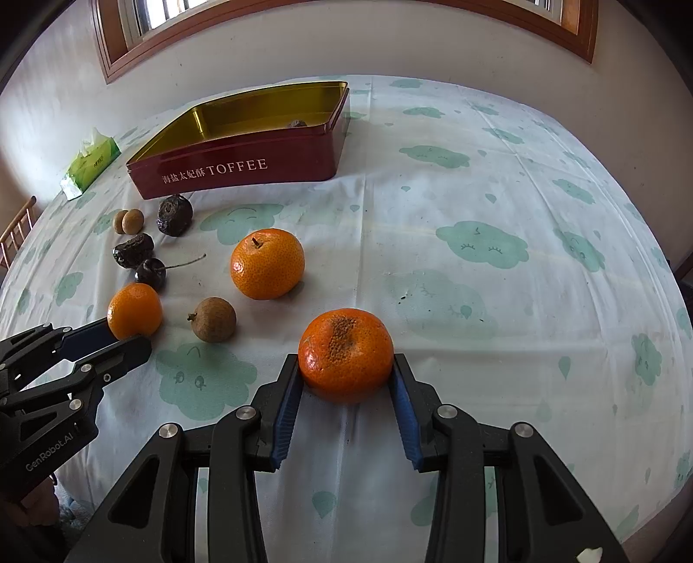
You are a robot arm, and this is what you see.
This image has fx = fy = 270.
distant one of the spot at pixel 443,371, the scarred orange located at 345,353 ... The spot at pixel 443,371.
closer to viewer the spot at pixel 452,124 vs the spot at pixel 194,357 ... The spot at pixel 194,357.
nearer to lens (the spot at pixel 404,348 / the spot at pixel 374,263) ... The spot at pixel 404,348.
